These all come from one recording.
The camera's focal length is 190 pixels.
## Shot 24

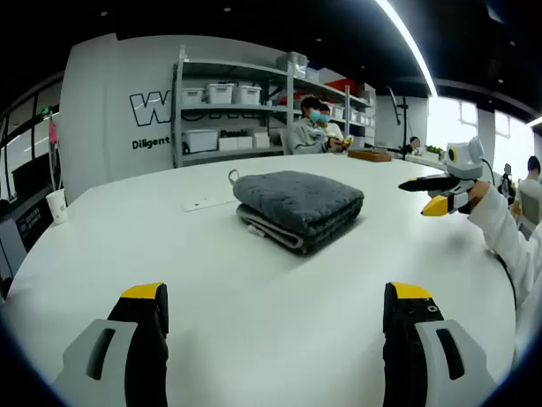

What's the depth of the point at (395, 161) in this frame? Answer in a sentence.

Its depth is about 138.2cm.

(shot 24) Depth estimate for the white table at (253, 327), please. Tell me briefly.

13.0cm from the camera.

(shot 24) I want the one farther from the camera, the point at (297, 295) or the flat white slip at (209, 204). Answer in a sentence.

It would be the flat white slip at (209, 204).

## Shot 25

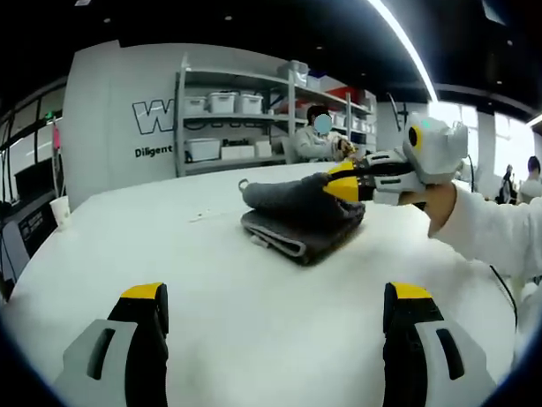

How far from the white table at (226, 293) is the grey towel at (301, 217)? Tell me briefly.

Looks like 15.4cm.

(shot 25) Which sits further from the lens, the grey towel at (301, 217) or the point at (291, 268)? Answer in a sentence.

The grey towel at (301, 217) is the farther one.

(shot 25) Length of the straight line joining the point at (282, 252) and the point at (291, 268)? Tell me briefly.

Best guess: 3.8cm.

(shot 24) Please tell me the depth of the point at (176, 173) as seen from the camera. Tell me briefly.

Approximately 74.4cm.

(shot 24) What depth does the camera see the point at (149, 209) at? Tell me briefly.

Roughly 36.1cm.

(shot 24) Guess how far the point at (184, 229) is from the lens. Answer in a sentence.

It's roughly 28.5cm from the lens.

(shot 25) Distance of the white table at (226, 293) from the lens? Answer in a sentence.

I'd estimate 18.1cm.

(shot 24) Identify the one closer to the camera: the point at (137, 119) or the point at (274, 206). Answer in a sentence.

The point at (274, 206) is nearer.

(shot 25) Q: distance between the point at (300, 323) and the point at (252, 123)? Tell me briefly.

302.6cm

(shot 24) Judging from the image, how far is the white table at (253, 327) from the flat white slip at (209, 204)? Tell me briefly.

About 30.2cm.

